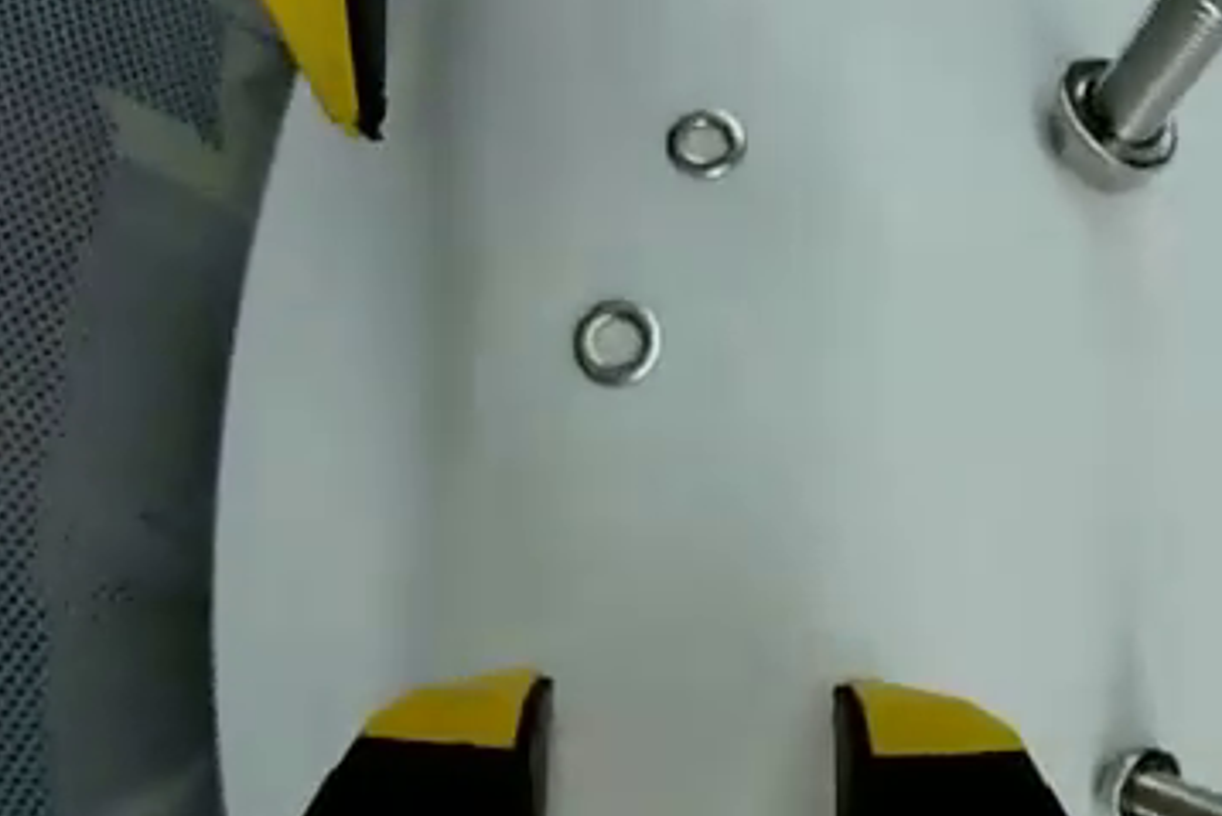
The small washer seen at 619,336, when compared with the large bolt seen at 1111,117 in the photo, sits on the left.
Toward the large bolt seen at 1111,117, the small washer seen at 619,336 must move in the image in this vertical direction: up.
